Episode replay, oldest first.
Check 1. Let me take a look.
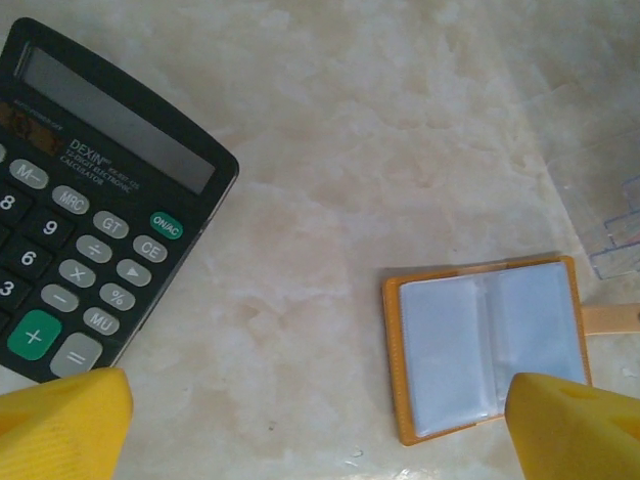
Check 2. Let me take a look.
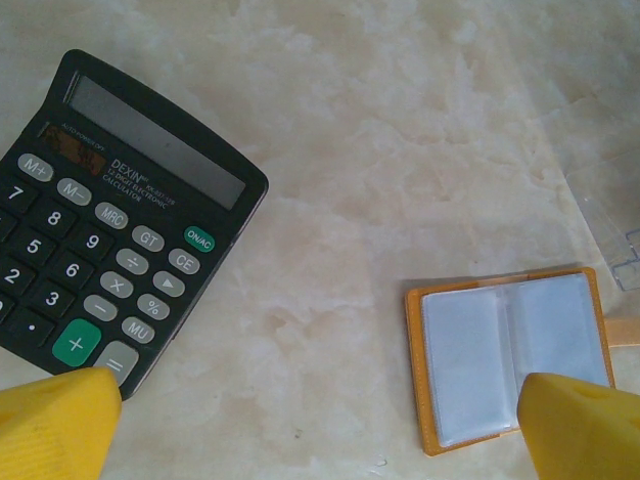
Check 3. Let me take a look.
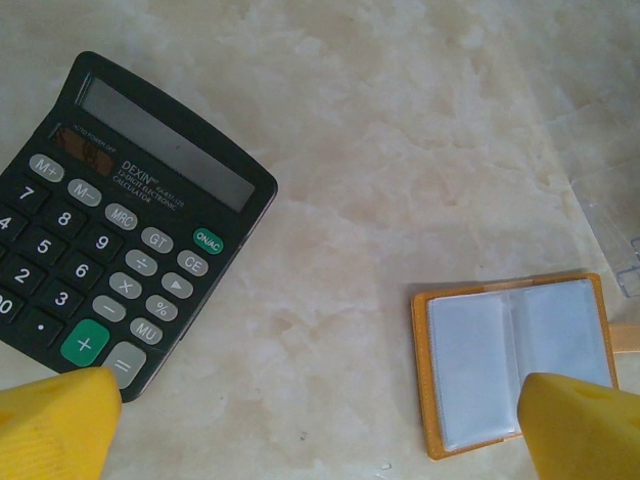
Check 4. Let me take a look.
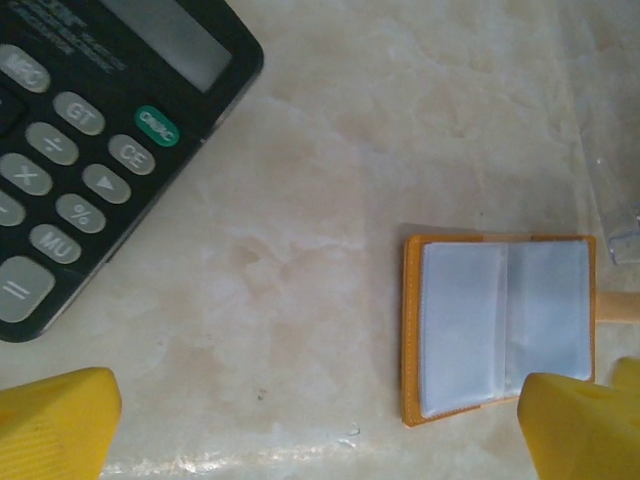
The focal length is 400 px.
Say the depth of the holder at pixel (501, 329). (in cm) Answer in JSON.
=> {"result_cm": 24.2}
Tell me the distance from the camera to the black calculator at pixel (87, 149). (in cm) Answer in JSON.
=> {"result_cm": 14.2}
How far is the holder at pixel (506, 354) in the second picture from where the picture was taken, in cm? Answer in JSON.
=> {"result_cm": 27.0}
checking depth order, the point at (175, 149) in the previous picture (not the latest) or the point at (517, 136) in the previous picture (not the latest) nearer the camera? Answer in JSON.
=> {"result": "point at (175, 149) in the previous picture (not the latest)"}
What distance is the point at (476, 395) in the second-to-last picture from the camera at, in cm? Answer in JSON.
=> {"result_cm": 26.0}
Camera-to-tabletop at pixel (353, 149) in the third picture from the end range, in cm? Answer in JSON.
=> {"result_cm": 27.2}
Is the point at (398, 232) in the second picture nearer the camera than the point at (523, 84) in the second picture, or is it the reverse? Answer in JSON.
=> {"result": "point at (398, 232) in the second picture"}
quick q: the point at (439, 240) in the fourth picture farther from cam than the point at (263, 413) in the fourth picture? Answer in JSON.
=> {"result": true}
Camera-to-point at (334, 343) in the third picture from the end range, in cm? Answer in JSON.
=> {"result_cm": 24.9}
